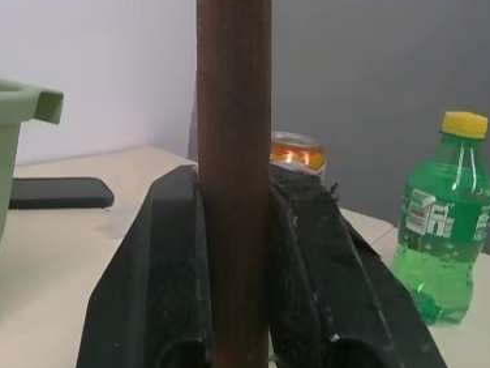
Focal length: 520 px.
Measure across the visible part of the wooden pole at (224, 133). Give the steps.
Actual size ≈ 1.1 cm
Edge pixels: (198, 133), (269, 133)
Size in pixels = 269 - 198 = 71 px
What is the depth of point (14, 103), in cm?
25.8
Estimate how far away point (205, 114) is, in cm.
8.1
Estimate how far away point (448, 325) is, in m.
0.39
